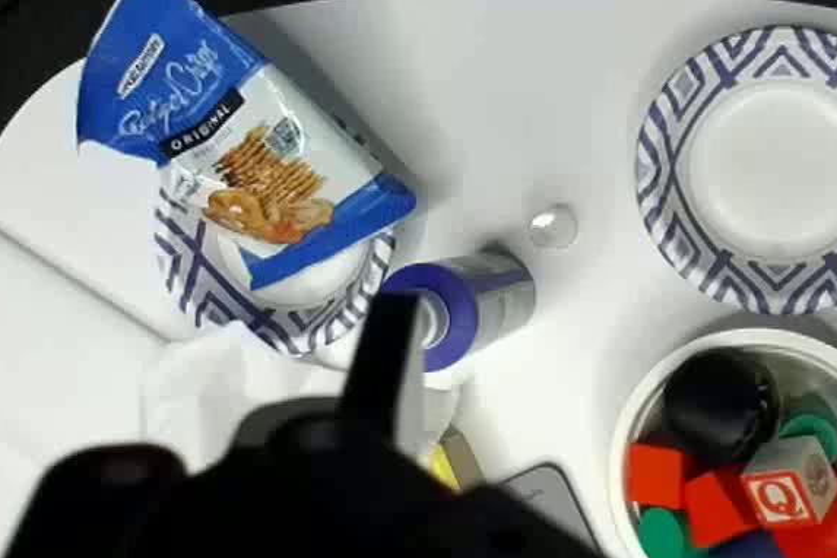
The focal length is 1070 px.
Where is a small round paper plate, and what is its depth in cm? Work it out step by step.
Pixel: (780, 145)
Endpoints: (784, 27), (784, 313)
Span in the image = 313 - 27 = 286 px
Actual span: about 15.1 cm
Depth = focal length * actual span / span in the image = 1070 * 15.1 / 286 = 56.5 cm
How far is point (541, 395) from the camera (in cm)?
62.3
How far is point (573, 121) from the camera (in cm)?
62.1
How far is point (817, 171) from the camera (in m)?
0.58
